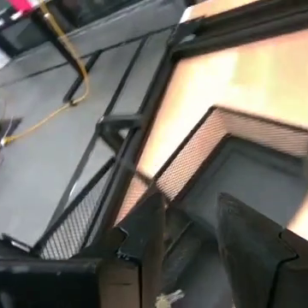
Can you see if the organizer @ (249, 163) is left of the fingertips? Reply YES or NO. NO
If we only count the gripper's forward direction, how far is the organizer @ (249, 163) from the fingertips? 15.2 cm
